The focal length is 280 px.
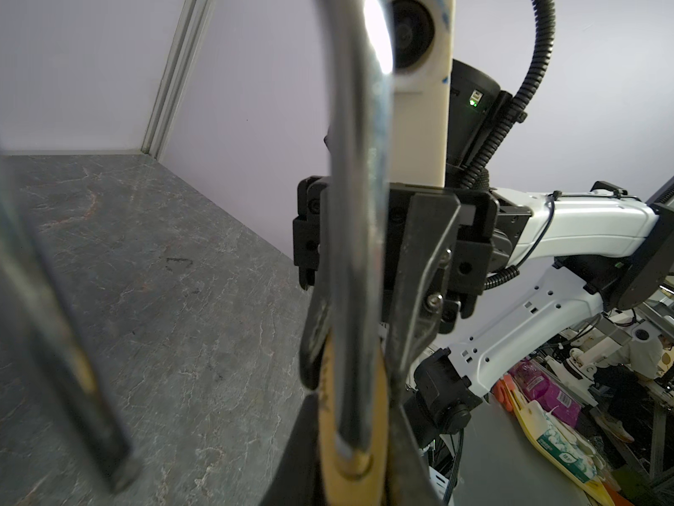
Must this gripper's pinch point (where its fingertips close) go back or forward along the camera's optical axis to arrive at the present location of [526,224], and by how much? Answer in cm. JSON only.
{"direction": "forward", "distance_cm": 14.8}

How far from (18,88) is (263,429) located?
1.974ft

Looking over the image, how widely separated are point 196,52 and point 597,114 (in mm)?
863

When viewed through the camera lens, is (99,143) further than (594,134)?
Yes

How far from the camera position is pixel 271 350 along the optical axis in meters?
0.445

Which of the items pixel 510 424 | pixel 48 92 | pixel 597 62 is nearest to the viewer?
pixel 48 92

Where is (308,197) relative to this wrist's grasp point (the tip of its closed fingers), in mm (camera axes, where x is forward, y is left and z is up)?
(49, 16, 76)

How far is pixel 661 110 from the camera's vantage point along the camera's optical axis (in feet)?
1.727

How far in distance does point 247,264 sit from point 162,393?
0.289 m

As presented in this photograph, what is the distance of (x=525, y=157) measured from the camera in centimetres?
59.8

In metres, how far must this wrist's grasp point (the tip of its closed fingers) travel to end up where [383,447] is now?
0.042

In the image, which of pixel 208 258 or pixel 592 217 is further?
pixel 208 258

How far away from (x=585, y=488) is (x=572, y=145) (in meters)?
0.697

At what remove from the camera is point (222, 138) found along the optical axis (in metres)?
0.699

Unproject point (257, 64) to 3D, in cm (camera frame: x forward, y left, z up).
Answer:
(63.8, 17.9, 39.5)

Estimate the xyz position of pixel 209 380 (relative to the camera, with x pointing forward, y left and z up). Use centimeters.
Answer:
(35.6, 15.7, -14.6)

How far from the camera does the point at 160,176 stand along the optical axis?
642 millimetres

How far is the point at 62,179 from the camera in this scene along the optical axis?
18.59 inches

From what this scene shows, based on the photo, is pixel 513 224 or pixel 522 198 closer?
pixel 513 224

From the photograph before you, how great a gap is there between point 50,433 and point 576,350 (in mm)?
1495

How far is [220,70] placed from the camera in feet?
2.146

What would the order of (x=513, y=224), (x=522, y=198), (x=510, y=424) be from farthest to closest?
(x=510, y=424)
(x=522, y=198)
(x=513, y=224)

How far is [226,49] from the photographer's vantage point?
639 millimetres

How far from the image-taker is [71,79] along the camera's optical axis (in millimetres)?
503

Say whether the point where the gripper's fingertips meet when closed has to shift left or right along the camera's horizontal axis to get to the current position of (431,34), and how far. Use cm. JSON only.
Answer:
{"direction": "right", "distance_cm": 3.1}

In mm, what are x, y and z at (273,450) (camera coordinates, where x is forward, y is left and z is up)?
(335, 73, -215)

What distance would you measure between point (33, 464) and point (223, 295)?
0.268 meters
